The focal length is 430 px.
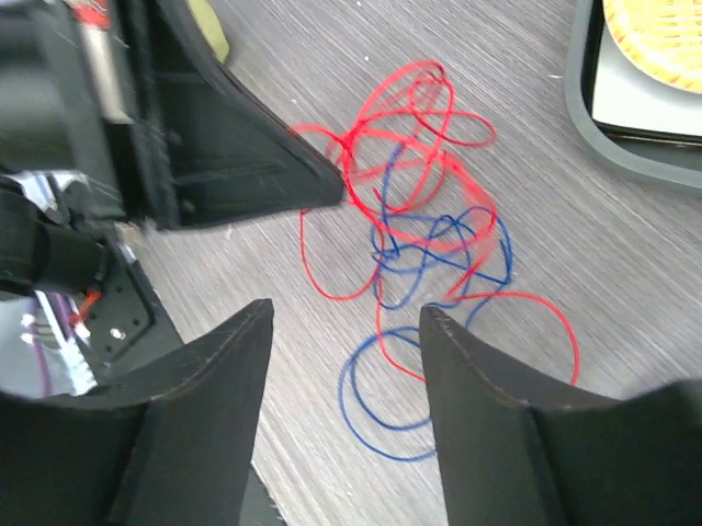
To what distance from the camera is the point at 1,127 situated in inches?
5.53

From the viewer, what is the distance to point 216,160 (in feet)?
0.58

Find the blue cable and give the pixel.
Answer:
[420,250]

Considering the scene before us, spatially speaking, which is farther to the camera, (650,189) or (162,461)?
(650,189)

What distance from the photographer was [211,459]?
0.09 meters

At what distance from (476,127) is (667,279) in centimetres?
16.1

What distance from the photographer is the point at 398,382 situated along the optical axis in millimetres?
310

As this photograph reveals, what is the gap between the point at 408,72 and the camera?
346 mm

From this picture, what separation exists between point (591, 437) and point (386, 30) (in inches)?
14.91

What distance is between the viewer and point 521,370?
0.287 ft

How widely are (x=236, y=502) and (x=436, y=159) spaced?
0.907ft

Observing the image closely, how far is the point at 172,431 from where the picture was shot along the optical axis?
0.221 feet

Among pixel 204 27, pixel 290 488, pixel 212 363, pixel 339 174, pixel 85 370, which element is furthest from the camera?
pixel 85 370

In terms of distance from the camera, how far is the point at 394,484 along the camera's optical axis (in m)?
0.30

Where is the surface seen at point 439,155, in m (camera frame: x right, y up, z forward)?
(0.066, 0.082, 0.326)

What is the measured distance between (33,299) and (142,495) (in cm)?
50.8

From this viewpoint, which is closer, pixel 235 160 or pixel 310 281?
pixel 235 160

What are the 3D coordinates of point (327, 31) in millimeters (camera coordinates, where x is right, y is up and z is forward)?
(-23, 207, 381)
